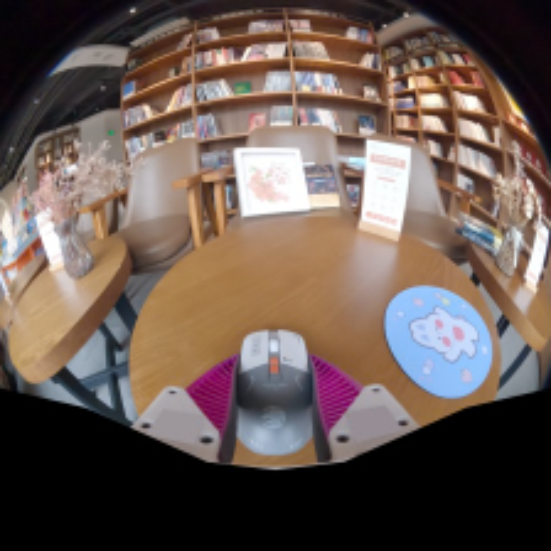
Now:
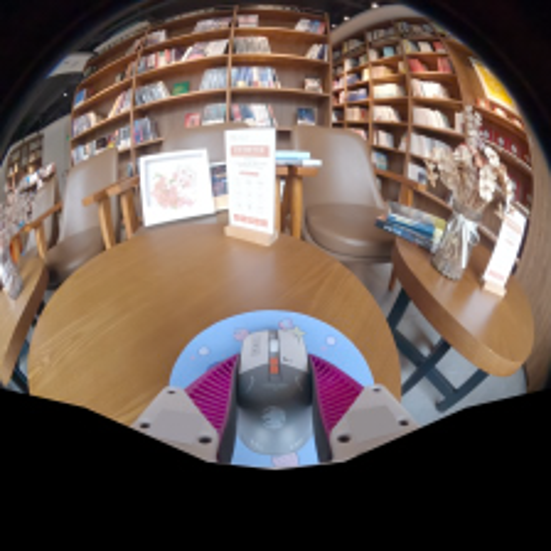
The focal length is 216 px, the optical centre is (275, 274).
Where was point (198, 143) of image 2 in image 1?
[288, 143]
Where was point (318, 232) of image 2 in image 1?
hidden
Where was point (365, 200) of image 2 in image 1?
[431, 209]
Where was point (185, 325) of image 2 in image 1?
[374, 295]
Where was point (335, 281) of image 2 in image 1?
[450, 270]
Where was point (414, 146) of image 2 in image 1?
[462, 157]
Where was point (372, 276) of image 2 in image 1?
hidden
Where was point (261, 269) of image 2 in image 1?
[403, 257]
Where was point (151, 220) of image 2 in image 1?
[248, 211]
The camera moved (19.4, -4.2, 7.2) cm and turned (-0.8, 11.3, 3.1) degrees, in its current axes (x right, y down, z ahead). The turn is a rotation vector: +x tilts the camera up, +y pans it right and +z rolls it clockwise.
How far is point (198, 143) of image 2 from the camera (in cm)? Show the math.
Same point in image 1: (288, 143)
Lens distortion: too large to triangulate
Depth by eye ≈ 81.0 cm
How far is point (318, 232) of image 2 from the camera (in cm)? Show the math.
Same point in image 1: hidden, so can't triangulate
Depth by eye ≈ 72.6 cm
